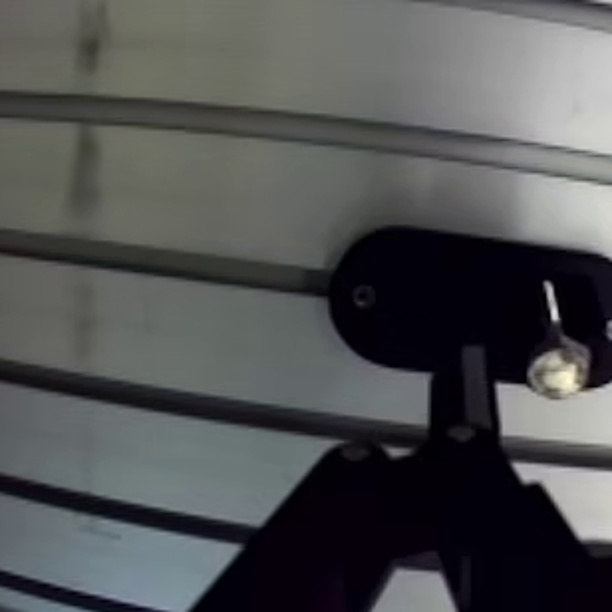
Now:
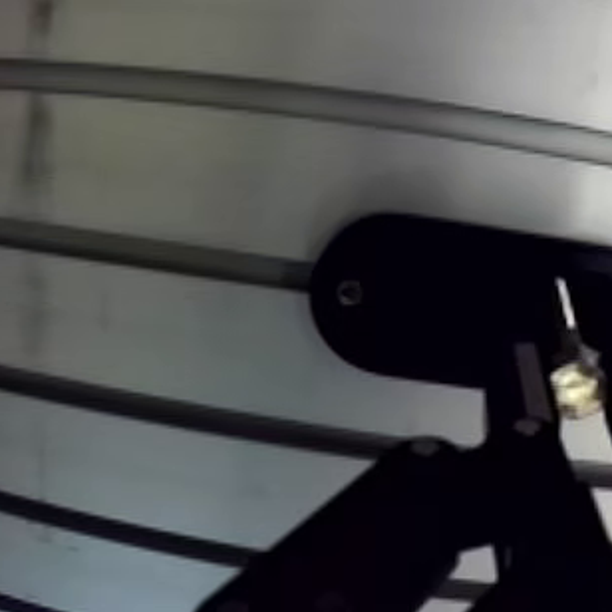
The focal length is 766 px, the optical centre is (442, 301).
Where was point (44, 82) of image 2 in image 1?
[89, 114]
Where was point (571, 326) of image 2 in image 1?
[555, 321]
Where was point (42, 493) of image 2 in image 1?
[87, 486]
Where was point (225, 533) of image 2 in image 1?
[256, 517]
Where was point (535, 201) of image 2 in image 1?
[525, 214]
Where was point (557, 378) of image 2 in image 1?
[541, 363]
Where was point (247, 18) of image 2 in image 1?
[273, 58]
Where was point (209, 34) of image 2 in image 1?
[240, 73]
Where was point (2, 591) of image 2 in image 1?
[46, 580]
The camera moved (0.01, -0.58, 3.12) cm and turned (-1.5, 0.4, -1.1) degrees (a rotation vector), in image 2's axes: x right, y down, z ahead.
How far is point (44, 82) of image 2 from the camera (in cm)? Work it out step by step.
Same point in image 1: (89, 114)
Lens distortion: too large to triangulate
Depth by eye ≈ 20.6 cm
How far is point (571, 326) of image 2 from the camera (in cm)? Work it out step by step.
Same point in image 1: (555, 321)
Lens distortion: small
With the camera's turn undone = (555, 321) rotated by (1.5, -0.4, 1.1) degrees = (549, 303)
Disparity in y = 303 - 326 = -23 px
Pixels from centre = 303 - 301 = 2 px
Depth = (focal length · move down - pixels from centre · move ahead) / disparity = (766 · (-0.58) - 2 · 3.12) / (-23) = (-444.28 - 6.24) / (-23) = -450.52 / (-23) = 19.6 cm
